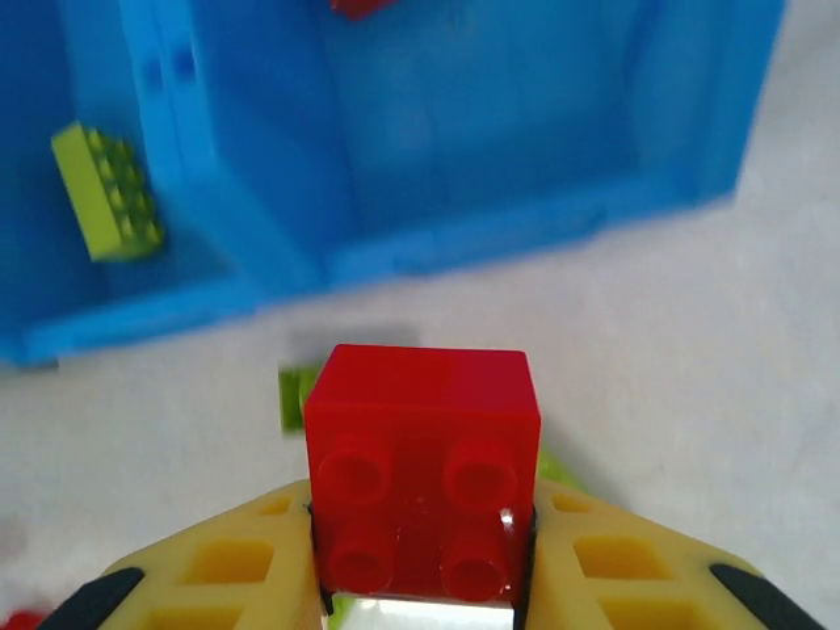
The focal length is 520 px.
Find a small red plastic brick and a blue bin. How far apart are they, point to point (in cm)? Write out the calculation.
Small red plastic brick: pixel (424, 433), depth ~ 7.0 cm
Blue bin: pixel (328, 154), depth ~ 21.9 cm
Gap across the image ~ 9.3 cm
Depth gap = 21.9 - 7.0 = 14.9 cm
Total distance = sqrt(gap across the image**2 + depth gap**2) = sqrt(9.3**2 + 14.9**2) = 17.6 cm
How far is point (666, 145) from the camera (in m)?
0.185
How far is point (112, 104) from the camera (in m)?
0.278
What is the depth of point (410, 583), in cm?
7.8
